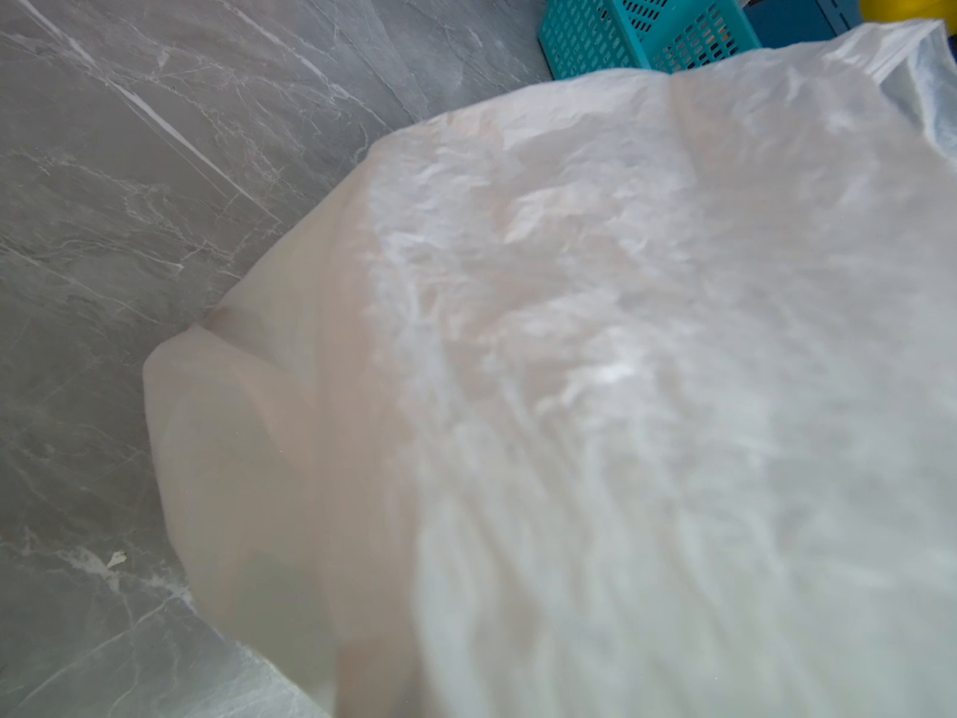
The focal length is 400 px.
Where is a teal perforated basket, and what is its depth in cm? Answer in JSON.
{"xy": [669, 36], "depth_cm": 54.2}
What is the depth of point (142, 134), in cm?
26.3
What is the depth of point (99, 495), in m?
0.202
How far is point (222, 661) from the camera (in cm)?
20.3
